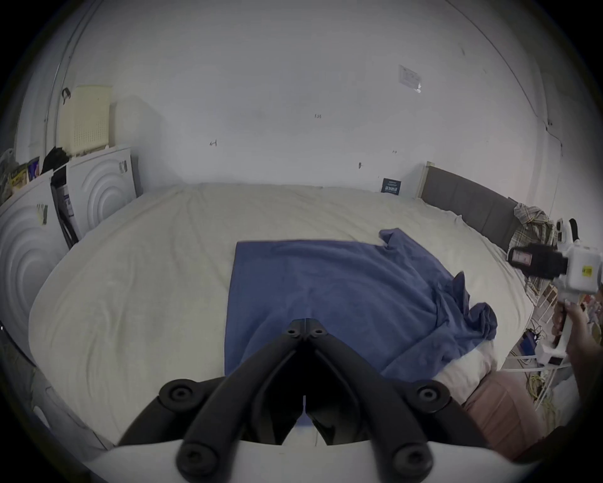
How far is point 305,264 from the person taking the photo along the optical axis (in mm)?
405

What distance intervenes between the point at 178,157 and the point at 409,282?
4.510 feet

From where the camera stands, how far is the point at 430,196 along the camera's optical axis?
3.633 ft

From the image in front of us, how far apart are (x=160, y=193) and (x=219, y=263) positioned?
91.6 cm

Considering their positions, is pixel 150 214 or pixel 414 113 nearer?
pixel 150 214

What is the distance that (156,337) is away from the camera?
201 mm

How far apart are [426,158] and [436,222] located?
28.57 inches

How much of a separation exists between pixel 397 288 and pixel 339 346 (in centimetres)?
34.3

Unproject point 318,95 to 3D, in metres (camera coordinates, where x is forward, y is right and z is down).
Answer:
(0.872, 0.102, -0.916)

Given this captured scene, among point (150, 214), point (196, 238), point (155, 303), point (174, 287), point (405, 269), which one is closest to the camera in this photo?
point (155, 303)

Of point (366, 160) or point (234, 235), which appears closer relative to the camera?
point (234, 235)

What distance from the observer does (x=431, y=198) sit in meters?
1.087

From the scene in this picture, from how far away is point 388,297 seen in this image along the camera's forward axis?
33.6cm

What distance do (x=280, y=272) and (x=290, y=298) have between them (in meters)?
0.075

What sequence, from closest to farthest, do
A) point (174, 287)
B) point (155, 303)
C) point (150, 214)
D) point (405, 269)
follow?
1. point (155, 303)
2. point (174, 287)
3. point (405, 269)
4. point (150, 214)

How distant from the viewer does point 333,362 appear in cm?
6.8

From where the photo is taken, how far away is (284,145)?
101.2 cm

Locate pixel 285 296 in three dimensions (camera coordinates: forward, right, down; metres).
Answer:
(0.322, -0.030, 0.101)

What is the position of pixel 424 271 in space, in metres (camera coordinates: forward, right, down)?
(0.413, 0.336, 0.081)

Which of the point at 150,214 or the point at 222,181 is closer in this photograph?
the point at 150,214

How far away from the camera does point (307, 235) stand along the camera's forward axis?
0.544m

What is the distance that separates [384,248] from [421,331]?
0.278 meters

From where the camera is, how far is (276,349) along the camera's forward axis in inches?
3.08
